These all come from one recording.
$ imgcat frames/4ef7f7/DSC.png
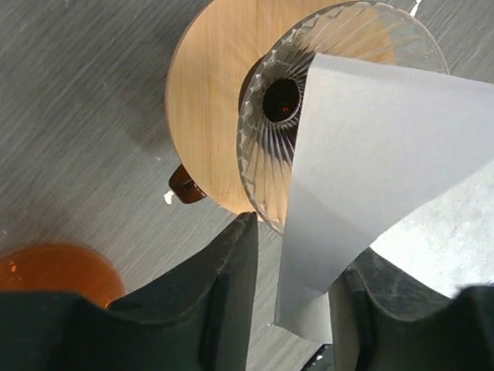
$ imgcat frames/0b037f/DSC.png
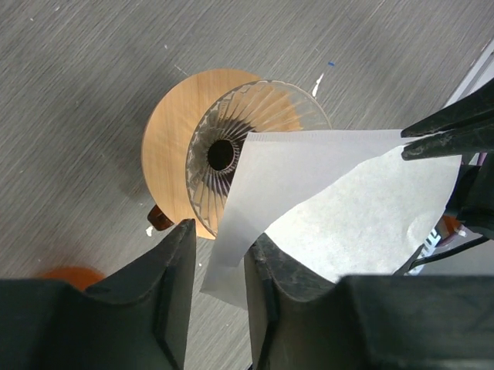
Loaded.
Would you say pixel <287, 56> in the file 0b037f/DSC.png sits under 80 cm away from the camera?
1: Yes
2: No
1
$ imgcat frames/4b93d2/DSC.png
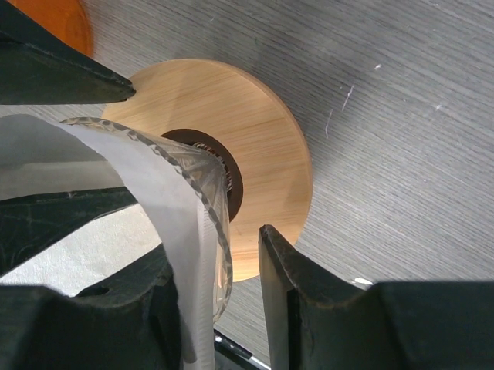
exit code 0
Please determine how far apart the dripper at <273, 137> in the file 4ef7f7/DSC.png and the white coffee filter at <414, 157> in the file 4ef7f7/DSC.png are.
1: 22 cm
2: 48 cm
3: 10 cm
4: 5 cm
3
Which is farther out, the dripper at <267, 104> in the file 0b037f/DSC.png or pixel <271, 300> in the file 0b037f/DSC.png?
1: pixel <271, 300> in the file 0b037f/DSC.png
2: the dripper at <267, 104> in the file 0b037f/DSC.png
2
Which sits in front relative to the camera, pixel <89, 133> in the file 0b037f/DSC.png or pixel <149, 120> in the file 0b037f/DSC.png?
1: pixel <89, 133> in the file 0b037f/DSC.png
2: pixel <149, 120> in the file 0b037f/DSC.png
2
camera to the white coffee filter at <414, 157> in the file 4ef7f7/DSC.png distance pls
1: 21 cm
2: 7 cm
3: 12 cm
3
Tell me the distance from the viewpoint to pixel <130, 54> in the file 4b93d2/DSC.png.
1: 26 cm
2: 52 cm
1
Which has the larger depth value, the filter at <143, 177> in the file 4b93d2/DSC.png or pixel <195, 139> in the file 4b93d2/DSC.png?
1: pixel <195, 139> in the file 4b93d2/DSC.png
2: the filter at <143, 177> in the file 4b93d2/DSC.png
1
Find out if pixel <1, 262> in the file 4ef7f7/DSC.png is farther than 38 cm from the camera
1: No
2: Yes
1
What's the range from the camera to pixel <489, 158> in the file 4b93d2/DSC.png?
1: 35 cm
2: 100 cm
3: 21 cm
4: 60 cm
3
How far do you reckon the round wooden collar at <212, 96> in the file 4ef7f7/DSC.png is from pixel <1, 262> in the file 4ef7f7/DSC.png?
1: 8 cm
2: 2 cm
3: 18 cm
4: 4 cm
3
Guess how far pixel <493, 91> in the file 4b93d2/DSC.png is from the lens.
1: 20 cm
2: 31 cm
1
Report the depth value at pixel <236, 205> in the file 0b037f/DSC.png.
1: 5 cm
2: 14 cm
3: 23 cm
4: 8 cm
2
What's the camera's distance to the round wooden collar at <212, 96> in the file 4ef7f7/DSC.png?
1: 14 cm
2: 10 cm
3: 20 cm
3
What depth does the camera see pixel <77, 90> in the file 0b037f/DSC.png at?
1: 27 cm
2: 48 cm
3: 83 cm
1
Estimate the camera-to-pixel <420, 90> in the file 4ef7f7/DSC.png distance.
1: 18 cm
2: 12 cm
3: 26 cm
2
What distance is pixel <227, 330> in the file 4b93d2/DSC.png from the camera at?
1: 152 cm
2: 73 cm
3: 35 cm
3
